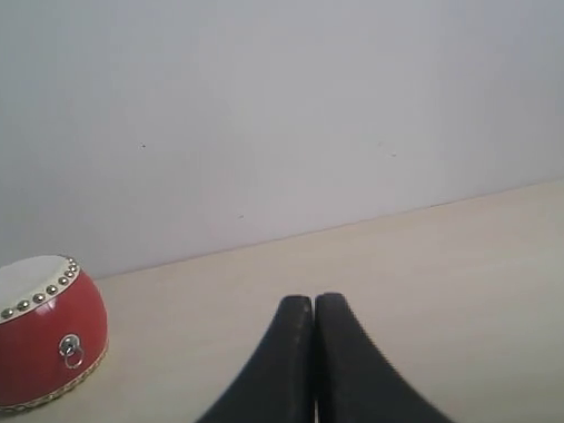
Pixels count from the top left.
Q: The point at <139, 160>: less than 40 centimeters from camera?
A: No.
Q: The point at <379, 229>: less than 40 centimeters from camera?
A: No.
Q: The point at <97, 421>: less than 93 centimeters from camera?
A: Yes.
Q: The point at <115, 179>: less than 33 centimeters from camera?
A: No.
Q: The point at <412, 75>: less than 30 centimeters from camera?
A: No.
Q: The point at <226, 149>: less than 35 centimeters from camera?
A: No.
